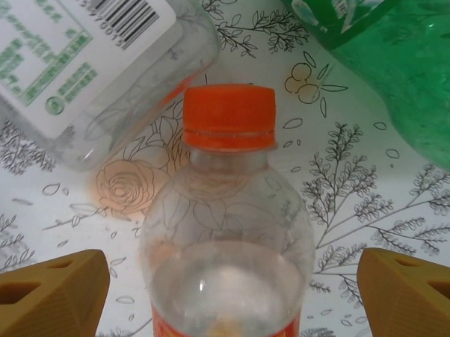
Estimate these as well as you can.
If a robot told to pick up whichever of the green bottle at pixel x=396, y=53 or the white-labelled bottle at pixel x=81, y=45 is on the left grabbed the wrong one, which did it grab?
The green bottle
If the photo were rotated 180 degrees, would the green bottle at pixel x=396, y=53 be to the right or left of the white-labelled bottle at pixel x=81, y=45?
Left
